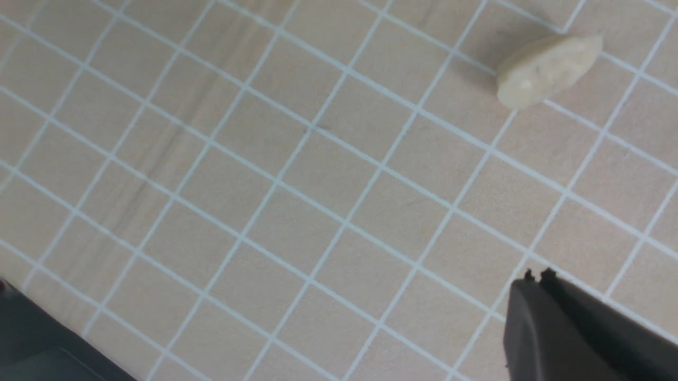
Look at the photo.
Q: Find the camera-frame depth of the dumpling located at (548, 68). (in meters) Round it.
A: 0.26 m.
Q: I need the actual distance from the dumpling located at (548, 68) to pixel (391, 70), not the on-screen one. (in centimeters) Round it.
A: 9 cm.
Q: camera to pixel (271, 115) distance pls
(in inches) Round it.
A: 11 in.
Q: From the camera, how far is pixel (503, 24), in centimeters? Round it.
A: 28 cm.
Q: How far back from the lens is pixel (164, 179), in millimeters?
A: 286 mm.
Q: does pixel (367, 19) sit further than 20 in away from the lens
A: No.
